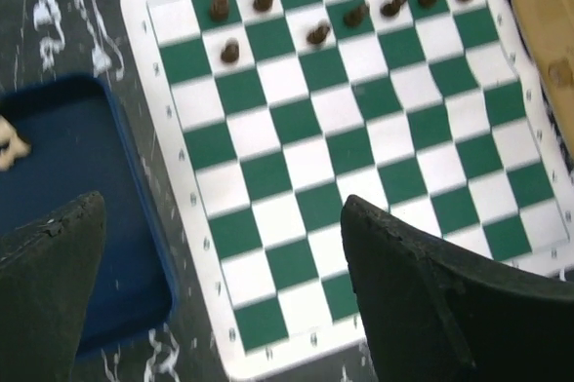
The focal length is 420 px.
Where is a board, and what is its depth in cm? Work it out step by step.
Location: (392, 114)
Opposite edges: (173, 188), (536, 71)
Apparent size = √((536 − 173)² + (188 − 71)²) = 381 px
Physical size ≈ 33.6 cm
Depth = focal length × physical size ÷ apparent size = 420 × 33.6 ÷ 381 = 37.0 cm
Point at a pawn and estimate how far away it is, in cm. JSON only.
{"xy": [317, 35], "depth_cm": 34.9}
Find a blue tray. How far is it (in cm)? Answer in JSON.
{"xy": [64, 114], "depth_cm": 33.6}
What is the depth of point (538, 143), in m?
0.369
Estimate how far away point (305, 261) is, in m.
0.341
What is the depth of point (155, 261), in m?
0.331
